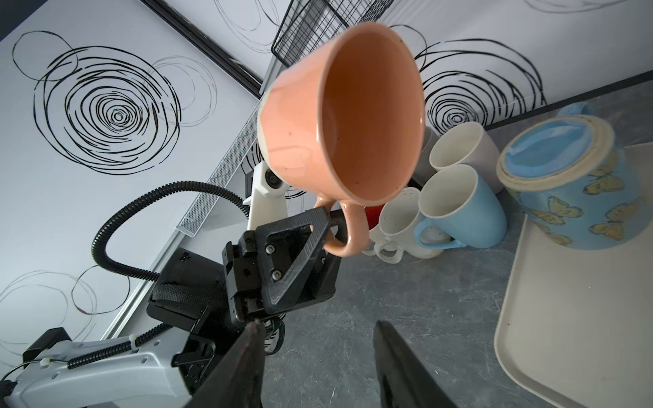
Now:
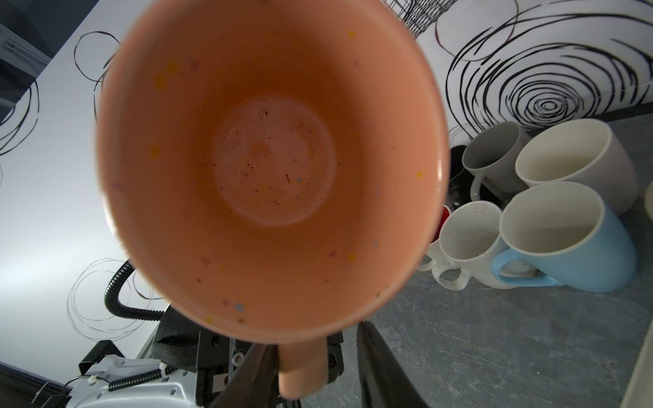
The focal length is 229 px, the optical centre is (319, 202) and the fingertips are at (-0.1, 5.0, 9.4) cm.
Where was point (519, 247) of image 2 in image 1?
[430, 214]
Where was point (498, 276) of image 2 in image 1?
[420, 243]
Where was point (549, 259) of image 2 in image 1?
[448, 219]
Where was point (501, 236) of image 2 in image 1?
[420, 210]
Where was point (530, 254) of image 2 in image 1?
[436, 218]
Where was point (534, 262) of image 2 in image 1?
[441, 225]
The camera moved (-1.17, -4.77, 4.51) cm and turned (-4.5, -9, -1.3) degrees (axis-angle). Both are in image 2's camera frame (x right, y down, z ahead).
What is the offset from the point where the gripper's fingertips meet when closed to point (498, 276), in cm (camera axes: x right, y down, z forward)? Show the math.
In image 1: (420, 243)
Lens distortion: small
Without the rotation = (420, 243) rotated by (4.5, 9, 1.3) degrees = (464, 230)
Parallax in y = 230 − 276 = -46 px
Pixels from centre = 230 − 202 = 28 px
Depth = (focal length × move down − pixels from centre × move ahead) / parallax = (229 × (-4.77) − 28 × 4.51) / (-46) = (-1092.33 − 126.28) / (-46) = -1218.61 / (-46) = 26.5 cm
Right of the camera ≈ 20.8 cm
Down from the camera ≈ 8.1 cm
From the fingertips = (right, down, depth) − fingertips = (20.8, 8.1, 26.5) − (-0.1, 5.0, 9.4) = (20.9, 3.1, 17.1) cm
Is that point where the fingertips would close? no
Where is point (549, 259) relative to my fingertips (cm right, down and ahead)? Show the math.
In image 1: (448, 219)
Lens distortion: small
Without the rotation = (448, 219) rotated by (4.5, 9, 1.3) degrees = (500, 206)
Parallax in y = 206 − 259 = -53 px
Pixels from centre = 206 − 202 = 4 px
Depth = (focal length × move down − pixels from centre × move ahead) / parallax = (229 × (-4.77) − 4 × 4.51) / (-53) = (-1092.33 − 18.04) / (-53) = -1110.37 / (-53) = 21.0 cm
Right of the camera ≈ 21.3 cm
Down from the camera ≈ 4.9 cm
From the fingertips = (right, down, depth) − fingertips = (21.3, 4.9, 21.0) − (-0.1, 5.0, 9.4) = (21.4, -0.1, 11.6) cm
Is that point where the fingertips would close? no
